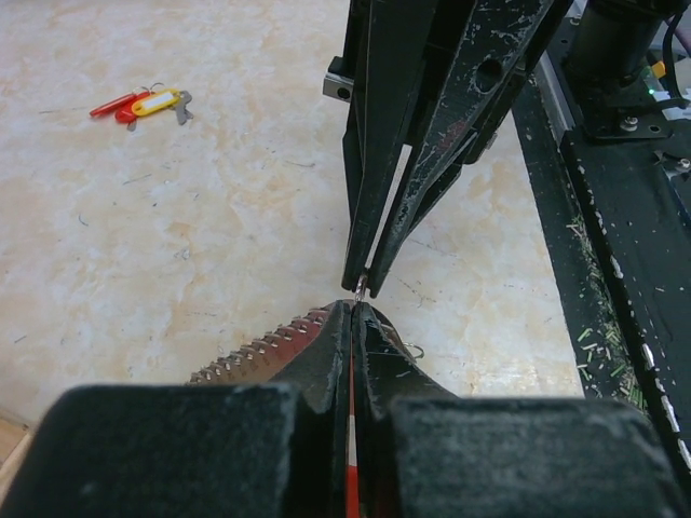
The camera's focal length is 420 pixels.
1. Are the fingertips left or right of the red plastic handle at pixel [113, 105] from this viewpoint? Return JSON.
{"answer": "right"}
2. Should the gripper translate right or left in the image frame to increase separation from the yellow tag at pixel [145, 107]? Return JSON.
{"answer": "right"}
